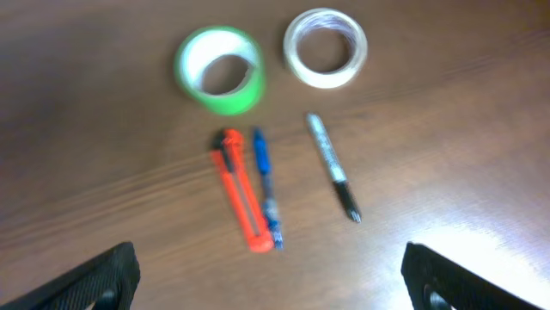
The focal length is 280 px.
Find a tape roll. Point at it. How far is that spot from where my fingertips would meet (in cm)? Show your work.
Where the fingertips would meet: pixel (271, 256), depth ≈ 9.5 cm
Tape roll: pixel (215, 42), depth ≈ 33.0 cm
Forward = object depth − fingertip depth = 33.0 − 9.5 = 23.5 cm
Right of the fingertips ≈ -6.8 cm
Down from the fingertips ≈ -16.7 cm
Distance = √(forward² + right² + down²) = √(23.5² + (-6.8)² + (-16.7)²) = 29.6 cm
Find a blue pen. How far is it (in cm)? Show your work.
Pixel: (260, 145)
Edge pixels: (256, 127), (276, 247)
Size in the image = √((276 − 256)² + (247 − 127)²) = 122 px
Actual size ≈ 14.3 cm
Depth = focal length × actual size ÷ size in the image = 280 × 14.3 ÷ 122 = 32.8 cm
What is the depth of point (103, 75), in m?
0.366
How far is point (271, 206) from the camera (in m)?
0.330
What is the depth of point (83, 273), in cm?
7.0
